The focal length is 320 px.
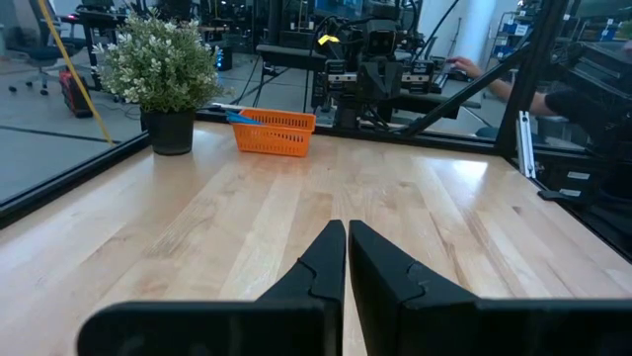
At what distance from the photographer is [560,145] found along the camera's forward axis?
0.775 metres

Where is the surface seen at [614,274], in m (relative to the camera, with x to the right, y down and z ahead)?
(0.344, 0.109, 0.368)

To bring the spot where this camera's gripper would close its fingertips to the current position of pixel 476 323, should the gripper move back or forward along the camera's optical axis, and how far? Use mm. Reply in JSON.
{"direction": "back", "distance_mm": 74}

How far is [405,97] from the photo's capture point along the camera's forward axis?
3.306 feet

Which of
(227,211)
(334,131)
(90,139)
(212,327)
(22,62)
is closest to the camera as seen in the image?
(212,327)

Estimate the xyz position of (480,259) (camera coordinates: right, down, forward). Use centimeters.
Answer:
(19.0, 9.2, 37.3)

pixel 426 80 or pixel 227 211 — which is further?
pixel 426 80

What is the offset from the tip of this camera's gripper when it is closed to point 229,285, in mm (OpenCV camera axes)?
(-94, 79, 191)

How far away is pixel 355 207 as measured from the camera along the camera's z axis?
18.07 inches

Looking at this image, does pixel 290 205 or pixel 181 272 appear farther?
pixel 290 205

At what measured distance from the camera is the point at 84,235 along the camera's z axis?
0.345 metres

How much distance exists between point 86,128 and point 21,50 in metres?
1.798

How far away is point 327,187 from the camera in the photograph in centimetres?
50.7

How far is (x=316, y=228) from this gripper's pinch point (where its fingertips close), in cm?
29.4

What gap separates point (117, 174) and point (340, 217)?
0.342 meters

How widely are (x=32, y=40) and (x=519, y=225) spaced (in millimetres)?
5221

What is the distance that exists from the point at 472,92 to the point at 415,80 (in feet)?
0.642

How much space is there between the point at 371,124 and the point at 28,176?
249.6 centimetres

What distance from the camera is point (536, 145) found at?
75.1 centimetres

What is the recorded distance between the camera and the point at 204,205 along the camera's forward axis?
425 millimetres

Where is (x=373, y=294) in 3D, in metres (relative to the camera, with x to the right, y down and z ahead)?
(0.013, 0.026, 0.074)

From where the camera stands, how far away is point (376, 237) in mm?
89

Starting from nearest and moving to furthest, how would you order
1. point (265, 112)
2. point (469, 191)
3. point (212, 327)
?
point (212, 327)
point (469, 191)
point (265, 112)

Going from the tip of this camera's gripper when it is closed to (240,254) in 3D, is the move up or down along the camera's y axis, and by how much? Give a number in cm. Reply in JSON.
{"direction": "down", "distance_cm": 6.0}

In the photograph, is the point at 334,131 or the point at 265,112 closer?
the point at 265,112

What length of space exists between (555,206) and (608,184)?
0.351m

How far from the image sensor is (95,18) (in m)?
3.448
